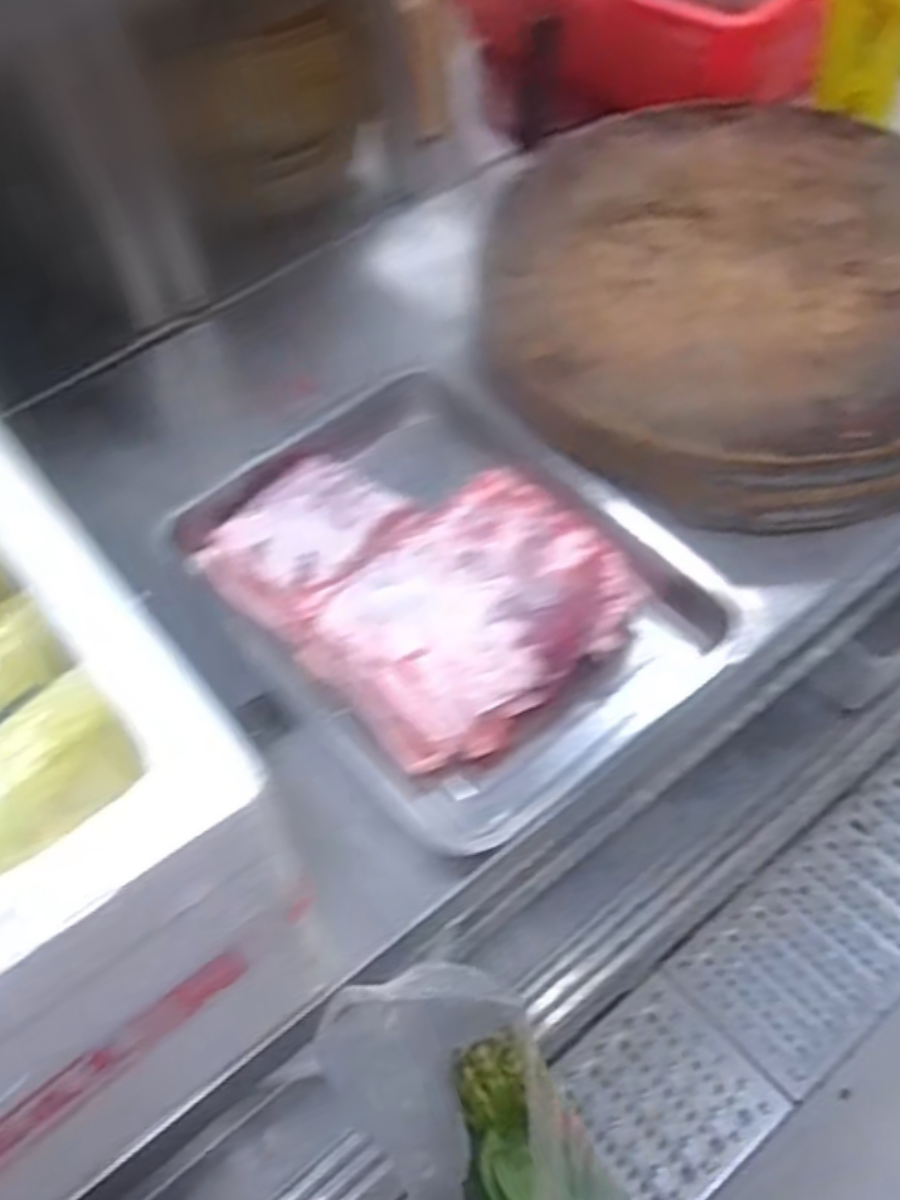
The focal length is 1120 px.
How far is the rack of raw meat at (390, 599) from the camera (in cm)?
83.9
